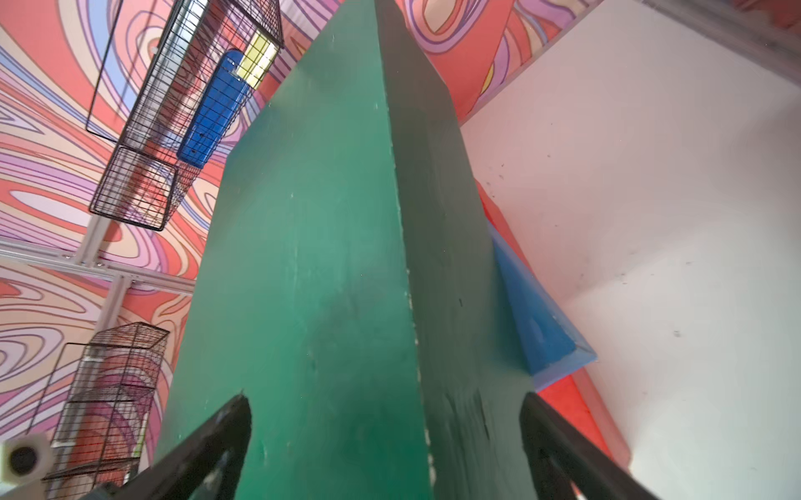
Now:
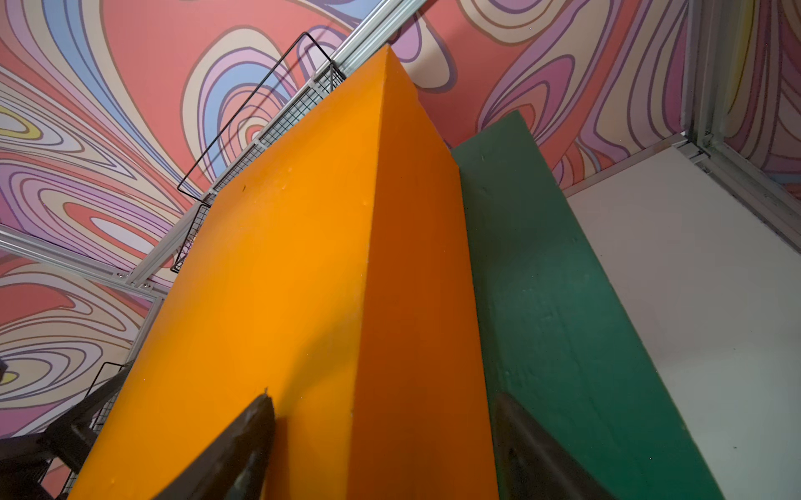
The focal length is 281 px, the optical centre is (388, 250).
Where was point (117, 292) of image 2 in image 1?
[67, 274]
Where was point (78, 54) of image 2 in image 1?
out of view
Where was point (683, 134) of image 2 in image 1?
out of view
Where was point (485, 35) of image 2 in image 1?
out of view
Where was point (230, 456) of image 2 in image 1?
on the gripper
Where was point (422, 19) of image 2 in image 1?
out of view
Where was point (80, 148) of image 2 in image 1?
out of view
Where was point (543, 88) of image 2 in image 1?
out of view
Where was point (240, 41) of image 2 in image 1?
out of view
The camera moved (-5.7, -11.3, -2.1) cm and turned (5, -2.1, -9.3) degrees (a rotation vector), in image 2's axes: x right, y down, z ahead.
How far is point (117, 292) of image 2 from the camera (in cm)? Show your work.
Match in image 1: (67, 274)
Lens distortion: small
Corrected for the turn = (67, 274) rotated by (-5, 2.1, 9.3) degrees = (87, 248)
Parallax in y = 248 - 292 = -44 px
Pixels from centre = 248 - 250 = -2 px
Depth = (focal length * move down - pixels from centre * move ahead) / parallax = (281 * (-11.3) - (-2) * (-2.1)) / (-44) = (-3175.3 - 4.2) / (-44) = -3179.5 / (-44) = 72.3 cm
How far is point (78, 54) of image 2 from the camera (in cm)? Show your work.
Match in image 1: out of view, so can't triangulate
Depth by eye ≈ 40.6 cm
